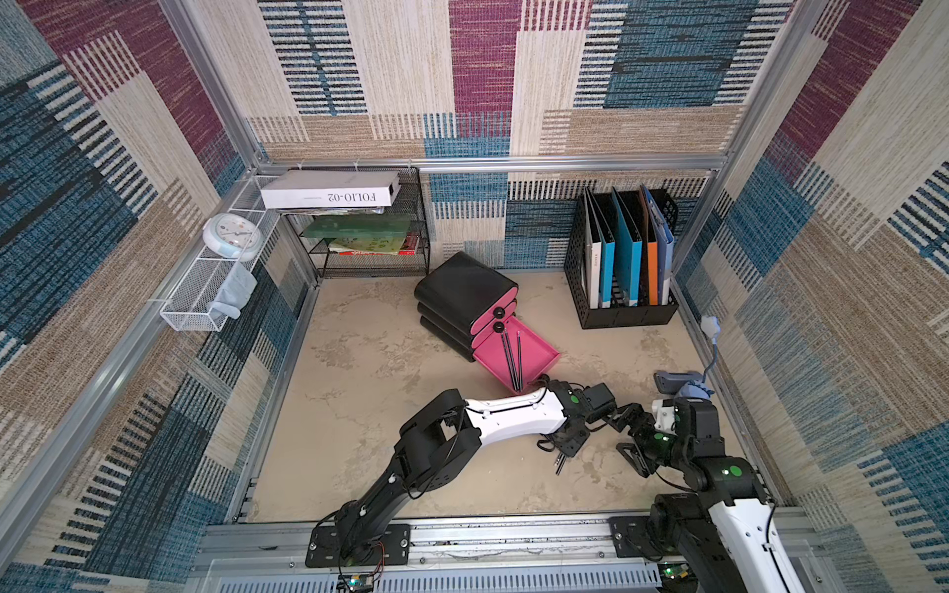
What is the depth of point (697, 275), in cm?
114.5
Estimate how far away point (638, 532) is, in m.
0.754
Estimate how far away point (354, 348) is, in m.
1.058
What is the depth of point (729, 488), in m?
0.529
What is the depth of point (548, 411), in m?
0.600
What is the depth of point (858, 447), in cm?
66.3
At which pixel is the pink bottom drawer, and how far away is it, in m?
(538, 354), 1.019 m
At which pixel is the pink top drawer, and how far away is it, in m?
(498, 306), 0.924 m
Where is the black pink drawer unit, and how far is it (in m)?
(476, 317), 0.885 m
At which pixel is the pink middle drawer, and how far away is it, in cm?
(486, 331), 94.8 cm
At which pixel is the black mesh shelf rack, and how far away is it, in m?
(392, 240), 1.043 m
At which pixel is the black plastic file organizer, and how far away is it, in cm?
(614, 266), 92.0 cm
